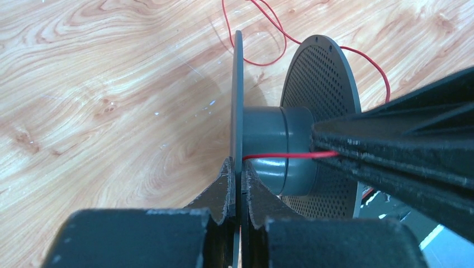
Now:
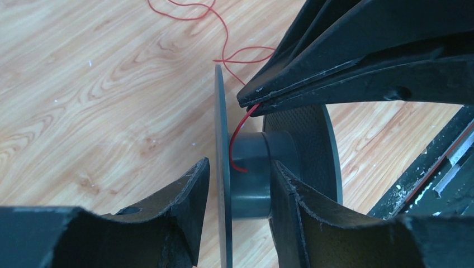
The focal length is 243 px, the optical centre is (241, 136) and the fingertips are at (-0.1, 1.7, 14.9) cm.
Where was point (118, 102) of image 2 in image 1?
[74, 52]
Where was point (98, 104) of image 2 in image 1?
[48, 50]
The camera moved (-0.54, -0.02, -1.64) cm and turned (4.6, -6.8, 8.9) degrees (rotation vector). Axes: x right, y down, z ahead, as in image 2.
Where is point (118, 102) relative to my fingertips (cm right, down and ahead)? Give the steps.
In image 1: (74, 52)
Lens distortion: small, but the parallax is too slight for a reliable depth
Depth ≈ 31.7 cm
Right of the camera ≈ -16.2 cm
Down from the camera ≈ -4.5 cm
From the fingertips = (right, down, depth) − fingertips = (-16.2, -4.5, 31.7) − (-0.1, 1.7, 14.9) = (-16.1, -6.2, 16.8) cm
Would closing now pinch that exact spot? no
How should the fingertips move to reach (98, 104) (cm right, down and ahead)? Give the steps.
In image 1: (48, 50)
Lens distortion: small, but the parallax is too slight for a reliable depth
Depth ≈ 31.3 cm
Right of the camera ≈ -18.6 cm
Down from the camera ≈ -4.1 cm
From the fingertips = (right, down, depth) − fingertips = (-18.6, -4.1, 31.3) − (-0.1, 1.7, 14.9) = (-18.5, -5.8, 16.4) cm
Would closing now pinch that exact spot? no
